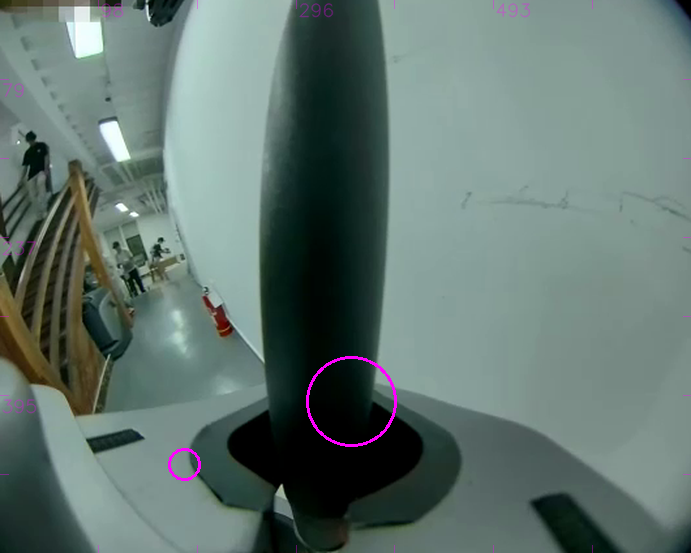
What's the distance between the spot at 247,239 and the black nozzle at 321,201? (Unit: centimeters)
58.1
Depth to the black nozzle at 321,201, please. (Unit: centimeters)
4.1
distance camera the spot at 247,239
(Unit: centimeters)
53.8
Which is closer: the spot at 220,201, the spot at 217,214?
spot at 220,201
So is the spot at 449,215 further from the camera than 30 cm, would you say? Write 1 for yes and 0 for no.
0
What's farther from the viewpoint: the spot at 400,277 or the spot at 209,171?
spot at 209,171
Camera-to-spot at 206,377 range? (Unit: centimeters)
106.5
